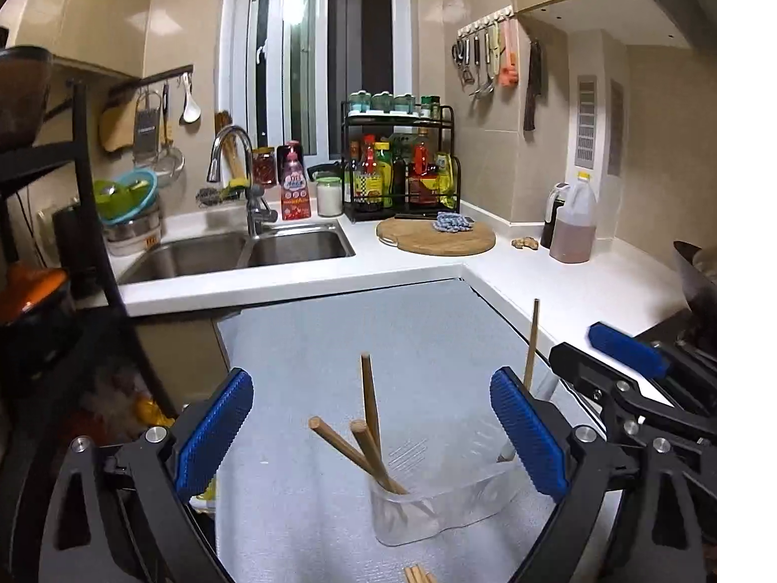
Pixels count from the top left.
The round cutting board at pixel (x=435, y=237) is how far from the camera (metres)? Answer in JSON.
{"value_m": 0.799}

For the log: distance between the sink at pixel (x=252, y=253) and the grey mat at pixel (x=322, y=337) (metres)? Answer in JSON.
{"value_m": 0.461}

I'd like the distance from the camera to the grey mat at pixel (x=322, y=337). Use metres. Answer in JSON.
{"value_m": 0.534}

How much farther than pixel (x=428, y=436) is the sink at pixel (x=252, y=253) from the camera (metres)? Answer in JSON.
{"value_m": 0.524}

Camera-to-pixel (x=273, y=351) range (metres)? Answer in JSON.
{"value_m": 0.506}

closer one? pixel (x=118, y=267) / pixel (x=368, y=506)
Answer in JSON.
{"value": "pixel (x=368, y=506)"}

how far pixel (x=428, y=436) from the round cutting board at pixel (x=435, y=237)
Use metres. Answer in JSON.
{"value_m": 0.569}

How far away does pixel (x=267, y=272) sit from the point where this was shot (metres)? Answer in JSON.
{"value_m": 0.673}

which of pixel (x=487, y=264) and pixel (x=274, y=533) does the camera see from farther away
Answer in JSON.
{"value": "pixel (x=487, y=264)"}

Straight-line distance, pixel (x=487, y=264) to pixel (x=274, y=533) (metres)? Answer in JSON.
{"value_m": 0.674}

